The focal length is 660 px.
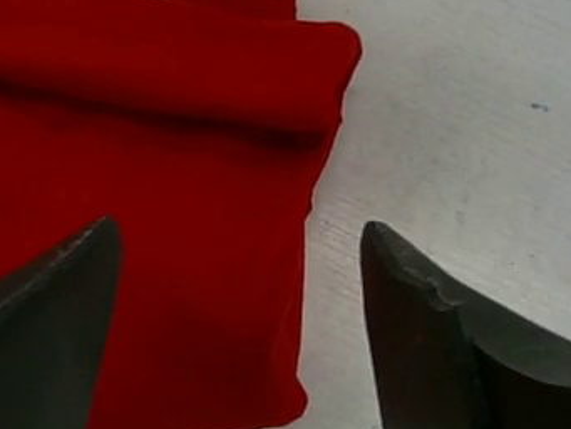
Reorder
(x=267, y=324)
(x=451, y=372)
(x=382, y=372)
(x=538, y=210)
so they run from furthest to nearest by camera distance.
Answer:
(x=538, y=210), (x=267, y=324), (x=382, y=372), (x=451, y=372)

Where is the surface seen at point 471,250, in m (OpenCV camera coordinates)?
(0.079, 0.015, 0.285)

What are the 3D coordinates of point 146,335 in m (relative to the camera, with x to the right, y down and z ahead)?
(-0.049, 0.043, 0.235)

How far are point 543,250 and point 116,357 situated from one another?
0.18 metres

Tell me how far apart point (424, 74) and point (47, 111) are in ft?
0.54

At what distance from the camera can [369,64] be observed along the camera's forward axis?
29.7cm

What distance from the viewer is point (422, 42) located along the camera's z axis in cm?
29.8

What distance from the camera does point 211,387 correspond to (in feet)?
0.79

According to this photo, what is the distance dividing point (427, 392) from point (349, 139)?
20.9 cm

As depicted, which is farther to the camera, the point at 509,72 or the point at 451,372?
the point at 509,72

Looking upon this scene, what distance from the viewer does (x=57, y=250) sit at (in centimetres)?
12.2

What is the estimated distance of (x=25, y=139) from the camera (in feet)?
0.82

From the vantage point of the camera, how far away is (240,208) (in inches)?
9.51

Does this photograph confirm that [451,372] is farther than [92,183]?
No

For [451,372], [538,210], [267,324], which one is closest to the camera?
[451,372]

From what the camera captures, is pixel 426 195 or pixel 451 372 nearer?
pixel 451 372

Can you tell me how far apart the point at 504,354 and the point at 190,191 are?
17.9cm

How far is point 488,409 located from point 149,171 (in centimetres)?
19.6

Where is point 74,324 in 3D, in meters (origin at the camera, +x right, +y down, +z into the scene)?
(-0.036, 0.019, 0.113)

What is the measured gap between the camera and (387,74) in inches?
11.67

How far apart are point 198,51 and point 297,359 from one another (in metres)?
0.13

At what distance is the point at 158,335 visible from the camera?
0.23m

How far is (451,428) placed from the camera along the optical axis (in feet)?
0.27
